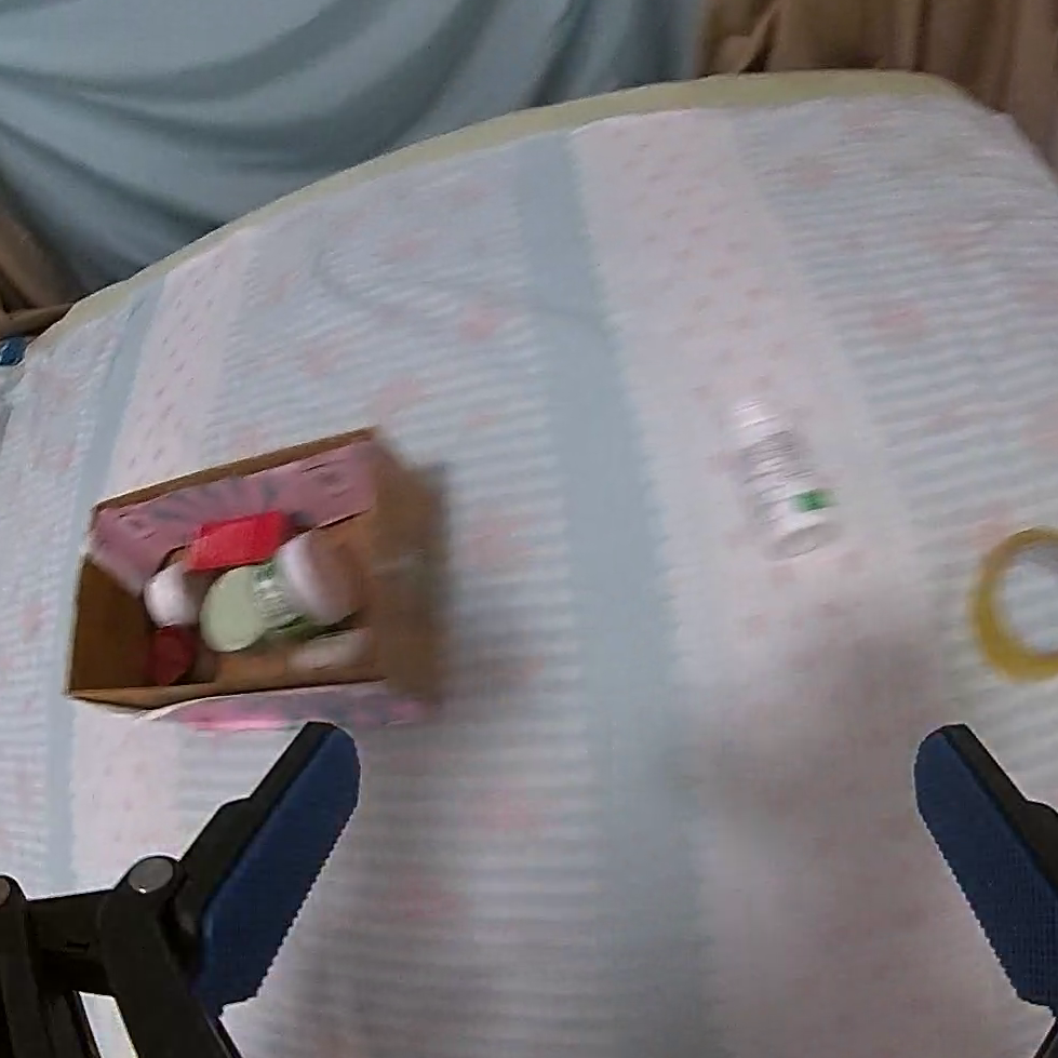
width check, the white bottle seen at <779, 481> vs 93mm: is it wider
Nope.
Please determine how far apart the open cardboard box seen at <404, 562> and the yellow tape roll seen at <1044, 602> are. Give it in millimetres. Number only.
420
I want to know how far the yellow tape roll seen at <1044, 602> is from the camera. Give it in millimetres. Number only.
374
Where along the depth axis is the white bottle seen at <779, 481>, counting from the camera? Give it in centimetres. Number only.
39.8
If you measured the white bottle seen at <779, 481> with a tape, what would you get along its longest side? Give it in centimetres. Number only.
10.4
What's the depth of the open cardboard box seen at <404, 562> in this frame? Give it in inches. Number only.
16.0
